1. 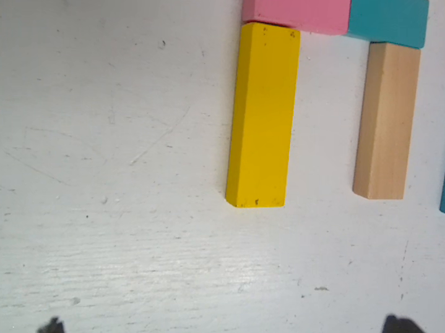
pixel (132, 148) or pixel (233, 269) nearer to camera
pixel (132, 148)
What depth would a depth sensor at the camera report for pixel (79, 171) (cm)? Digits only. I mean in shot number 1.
19.8
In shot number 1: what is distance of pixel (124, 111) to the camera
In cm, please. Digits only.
19.9
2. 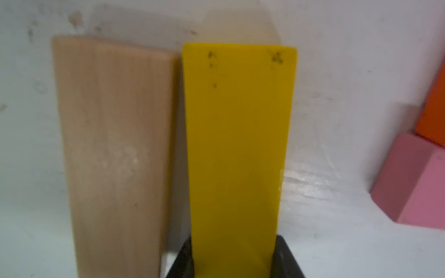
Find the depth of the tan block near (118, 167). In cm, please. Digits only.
6.8
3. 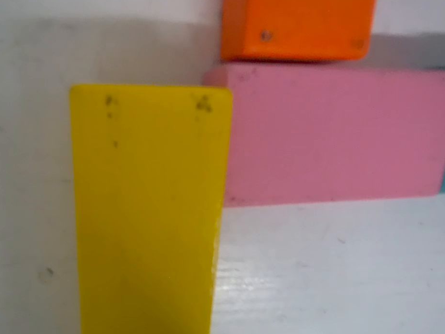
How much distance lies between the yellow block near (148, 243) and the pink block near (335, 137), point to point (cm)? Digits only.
4.5
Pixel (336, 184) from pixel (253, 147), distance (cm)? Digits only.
2.2
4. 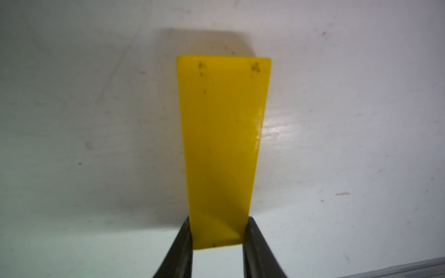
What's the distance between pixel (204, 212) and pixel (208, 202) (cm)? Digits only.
0.7
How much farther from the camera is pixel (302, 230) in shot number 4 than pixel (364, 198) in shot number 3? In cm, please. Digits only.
3.1
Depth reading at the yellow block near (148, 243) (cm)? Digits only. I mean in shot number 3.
6.5
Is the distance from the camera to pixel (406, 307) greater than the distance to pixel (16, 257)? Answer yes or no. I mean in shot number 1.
Yes
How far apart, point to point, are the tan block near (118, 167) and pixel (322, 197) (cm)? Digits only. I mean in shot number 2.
7.1
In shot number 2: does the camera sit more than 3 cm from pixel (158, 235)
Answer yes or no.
Yes
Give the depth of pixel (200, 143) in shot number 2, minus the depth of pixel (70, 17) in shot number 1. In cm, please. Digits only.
-11.5
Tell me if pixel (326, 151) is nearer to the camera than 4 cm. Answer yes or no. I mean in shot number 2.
No
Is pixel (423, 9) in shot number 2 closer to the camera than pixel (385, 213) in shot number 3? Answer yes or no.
Yes
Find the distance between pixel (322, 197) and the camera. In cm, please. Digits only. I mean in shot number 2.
8.2
